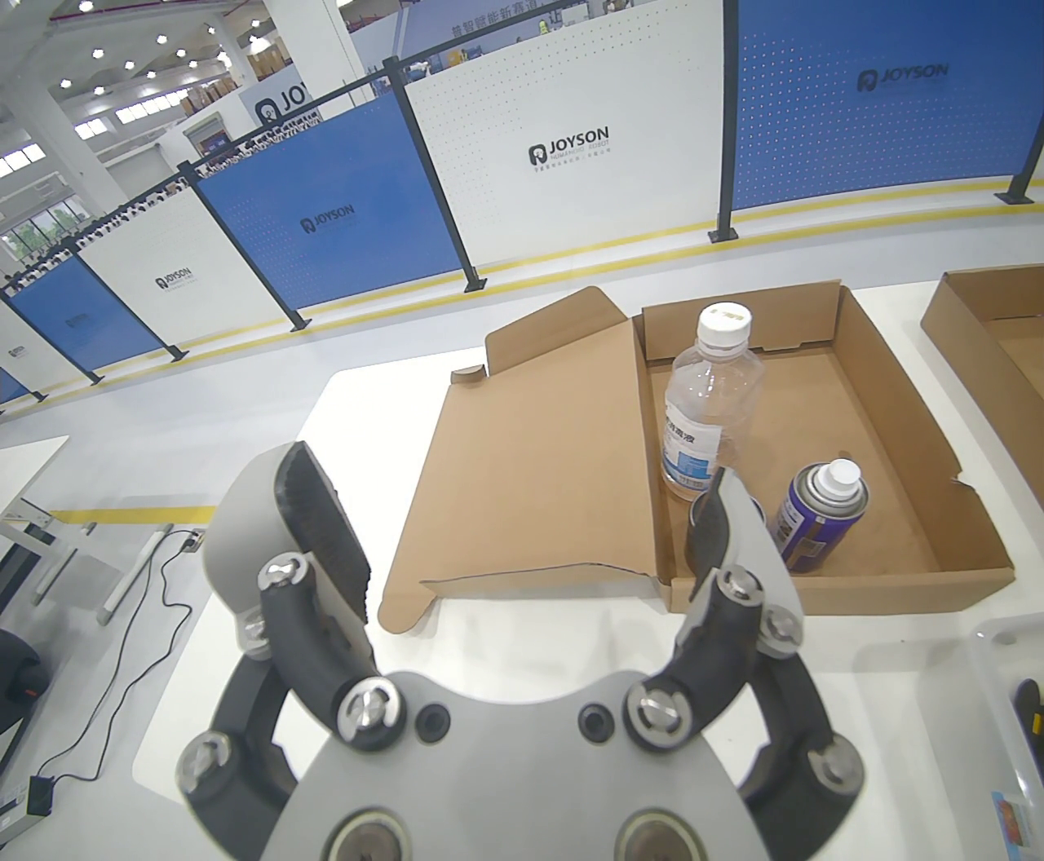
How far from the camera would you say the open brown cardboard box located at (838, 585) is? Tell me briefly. It's 9.2 inches away.
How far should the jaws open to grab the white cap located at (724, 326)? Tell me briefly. Somewhere near 1.2 inches.
